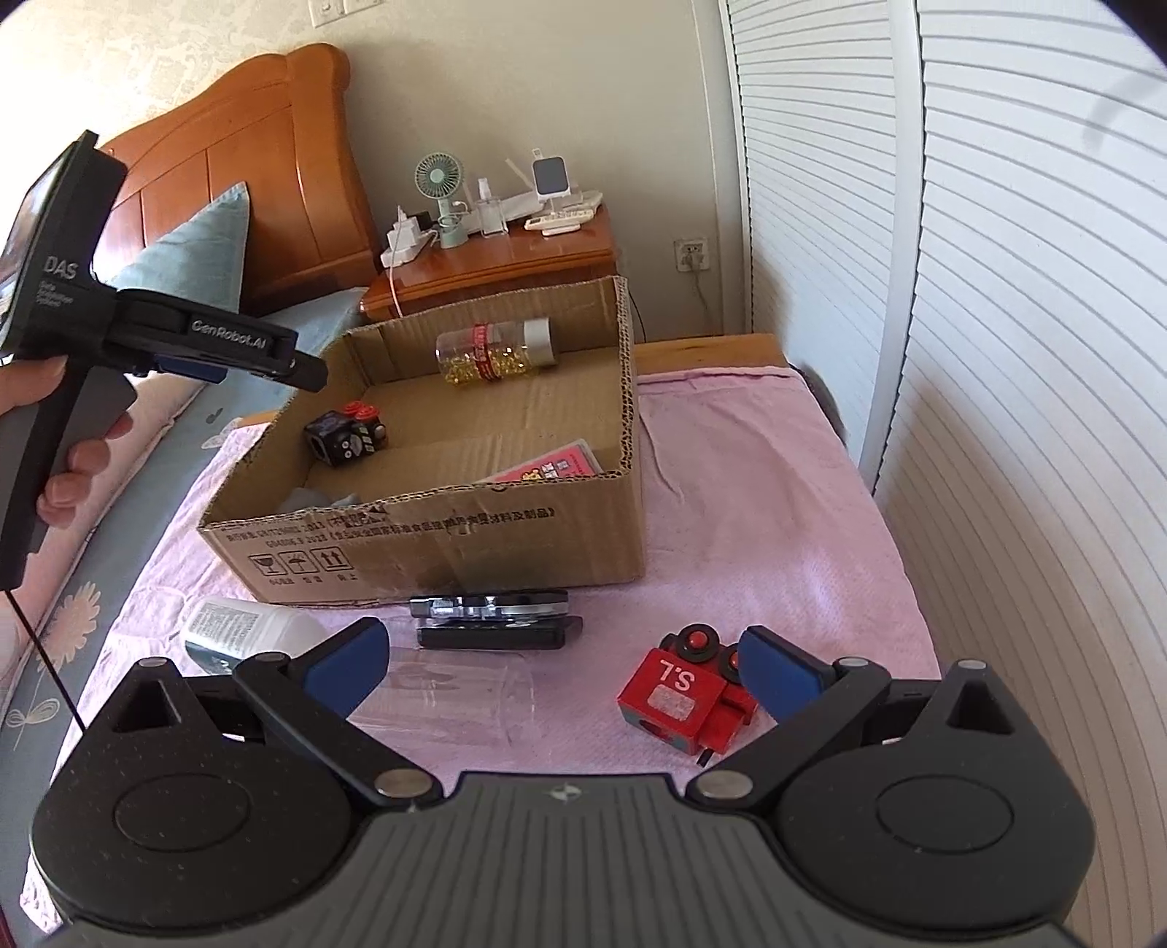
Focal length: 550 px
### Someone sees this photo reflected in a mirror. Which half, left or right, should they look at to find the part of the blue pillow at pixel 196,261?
Right.

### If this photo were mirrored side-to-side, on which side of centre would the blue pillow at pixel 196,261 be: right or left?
Right.

